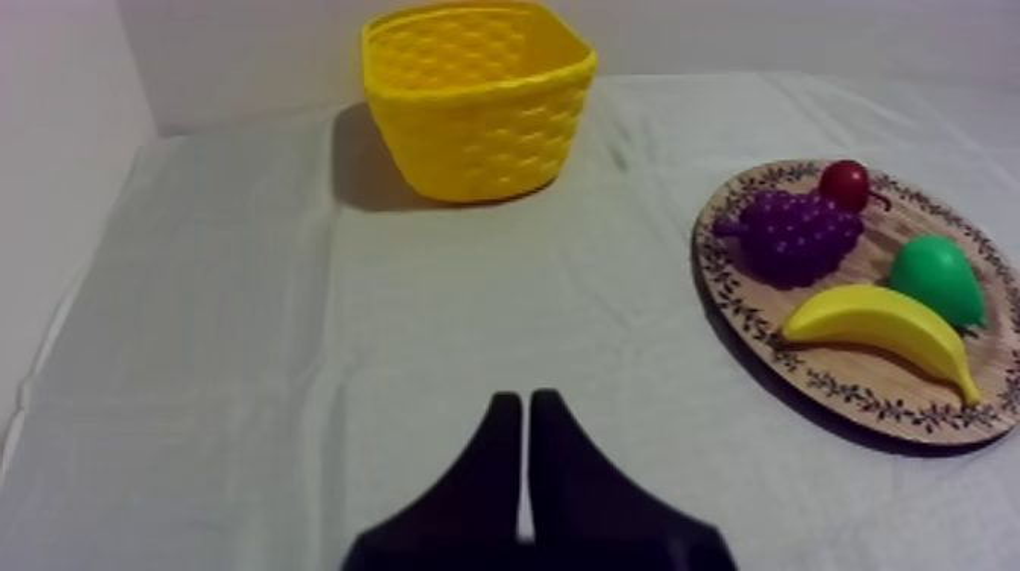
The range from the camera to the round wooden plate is 326 millimetres.
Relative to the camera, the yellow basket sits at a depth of 412 millimetres.
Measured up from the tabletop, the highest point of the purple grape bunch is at 54 millimetres.
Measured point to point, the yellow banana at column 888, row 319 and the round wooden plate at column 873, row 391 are 51 millimetres apart.
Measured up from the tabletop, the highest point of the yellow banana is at 40 millimetres.
